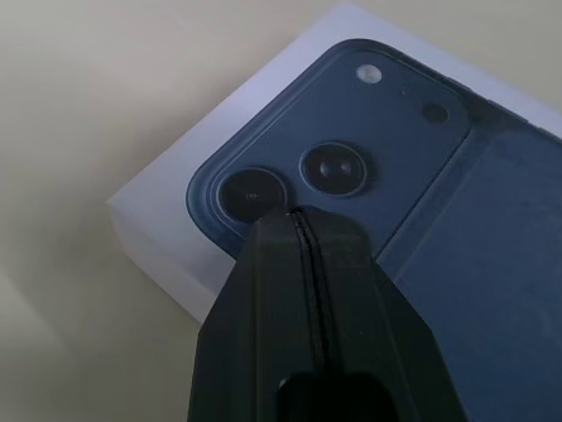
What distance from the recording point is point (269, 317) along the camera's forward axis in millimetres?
65

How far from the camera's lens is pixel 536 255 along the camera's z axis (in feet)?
0.39

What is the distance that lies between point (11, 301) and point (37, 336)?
12 millimetres

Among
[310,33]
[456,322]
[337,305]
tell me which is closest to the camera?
[337,305]

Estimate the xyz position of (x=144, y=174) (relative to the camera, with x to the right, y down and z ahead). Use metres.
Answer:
(-0.032, -0.009, 0.116)

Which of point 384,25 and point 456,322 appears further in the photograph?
point 384,25

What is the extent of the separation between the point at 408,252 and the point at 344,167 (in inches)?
0.99

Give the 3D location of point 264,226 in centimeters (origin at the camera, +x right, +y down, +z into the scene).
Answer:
(-0.3, 0.3, 8.6)

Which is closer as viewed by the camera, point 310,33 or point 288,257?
point 288,257

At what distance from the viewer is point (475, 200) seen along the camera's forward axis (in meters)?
0.12

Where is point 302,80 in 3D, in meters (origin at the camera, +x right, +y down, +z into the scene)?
(0.006, -0.036, 0.136)

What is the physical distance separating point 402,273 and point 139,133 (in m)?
0.09

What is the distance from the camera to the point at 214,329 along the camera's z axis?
6.9 cm

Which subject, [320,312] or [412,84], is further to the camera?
[412,84]

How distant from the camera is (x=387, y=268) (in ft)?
0.37

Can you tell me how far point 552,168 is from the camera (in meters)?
0.13

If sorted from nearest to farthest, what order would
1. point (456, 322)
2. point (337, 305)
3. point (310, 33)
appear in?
point (337, 305) < point (456, 322) < point (310, 33)

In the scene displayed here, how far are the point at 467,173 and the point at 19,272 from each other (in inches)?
4.66

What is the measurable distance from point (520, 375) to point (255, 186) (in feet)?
0.22

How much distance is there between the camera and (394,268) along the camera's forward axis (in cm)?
11.3

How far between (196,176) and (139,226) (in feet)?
0.06

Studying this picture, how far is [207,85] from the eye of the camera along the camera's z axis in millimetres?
171

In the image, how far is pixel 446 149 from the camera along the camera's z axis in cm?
13.0
